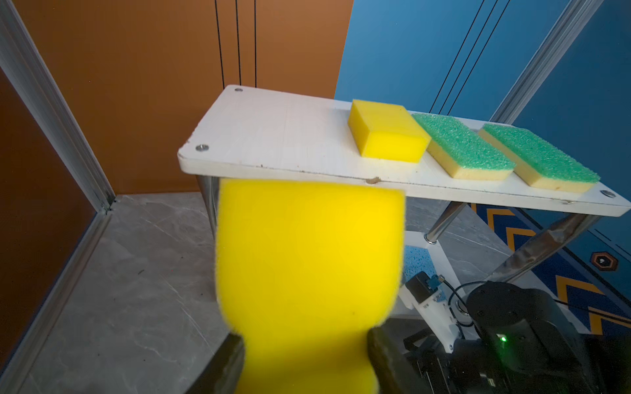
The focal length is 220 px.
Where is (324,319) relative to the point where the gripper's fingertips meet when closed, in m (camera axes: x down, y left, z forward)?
(-0.012, -0.006, -0.020)

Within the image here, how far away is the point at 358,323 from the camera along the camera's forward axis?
0.247ft

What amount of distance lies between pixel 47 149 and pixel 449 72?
0.977 m

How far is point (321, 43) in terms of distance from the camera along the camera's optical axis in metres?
0.498

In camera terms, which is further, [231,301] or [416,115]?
[416,115]

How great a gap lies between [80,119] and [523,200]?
2.614 feet

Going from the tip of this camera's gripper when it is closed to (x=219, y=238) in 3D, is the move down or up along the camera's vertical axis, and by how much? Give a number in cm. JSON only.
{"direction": "up", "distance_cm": 3.7}

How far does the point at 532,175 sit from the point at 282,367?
315mm

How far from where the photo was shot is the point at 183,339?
1.300 ft

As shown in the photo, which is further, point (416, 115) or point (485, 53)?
point (485, 53)

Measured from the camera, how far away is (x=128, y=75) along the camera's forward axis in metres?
0.460

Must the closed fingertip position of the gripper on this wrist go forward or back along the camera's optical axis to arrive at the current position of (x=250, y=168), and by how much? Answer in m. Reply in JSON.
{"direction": "forward", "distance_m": 0.109}

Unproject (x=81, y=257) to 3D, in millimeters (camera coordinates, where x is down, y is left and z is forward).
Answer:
(133, 496, 482)

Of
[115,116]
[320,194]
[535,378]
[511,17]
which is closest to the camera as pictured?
[320,194]

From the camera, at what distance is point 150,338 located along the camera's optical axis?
1.283ft

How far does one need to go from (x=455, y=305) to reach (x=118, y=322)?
563 millimetres

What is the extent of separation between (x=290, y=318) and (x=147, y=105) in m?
0.605

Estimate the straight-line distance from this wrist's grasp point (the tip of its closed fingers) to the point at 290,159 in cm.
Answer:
14.9

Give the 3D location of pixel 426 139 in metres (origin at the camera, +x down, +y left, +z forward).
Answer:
(-0.053, -0.124, 0.230)

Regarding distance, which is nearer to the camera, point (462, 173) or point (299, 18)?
point (462, 173)

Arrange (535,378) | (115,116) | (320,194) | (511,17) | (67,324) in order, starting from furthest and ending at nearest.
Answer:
(511,17) > (115,116) > (67,324) > (535,378) > (320,194)

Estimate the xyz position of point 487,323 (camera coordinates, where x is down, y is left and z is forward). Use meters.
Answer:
(0.122, -0.181, 0.221)

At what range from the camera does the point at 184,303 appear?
43.8 cm

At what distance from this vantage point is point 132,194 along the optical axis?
0.613 metres

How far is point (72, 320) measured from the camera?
0.394 m

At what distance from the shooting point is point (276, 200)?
2.81 inches

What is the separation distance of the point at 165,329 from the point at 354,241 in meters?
0.481
